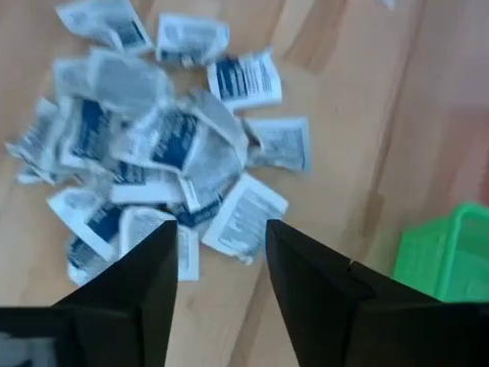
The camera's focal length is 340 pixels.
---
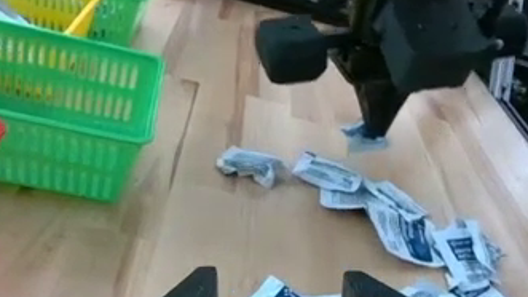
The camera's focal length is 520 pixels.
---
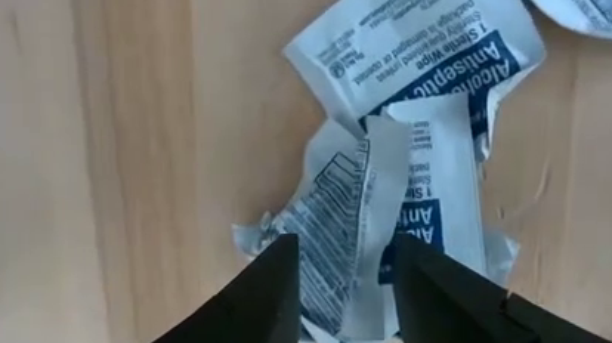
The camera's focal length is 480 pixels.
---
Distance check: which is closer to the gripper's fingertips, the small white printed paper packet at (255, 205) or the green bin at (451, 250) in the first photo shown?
the small white printed paper packet
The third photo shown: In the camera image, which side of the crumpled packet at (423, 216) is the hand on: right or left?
left
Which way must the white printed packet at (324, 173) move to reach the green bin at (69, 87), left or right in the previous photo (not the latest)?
left
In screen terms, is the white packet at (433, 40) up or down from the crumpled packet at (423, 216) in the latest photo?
up
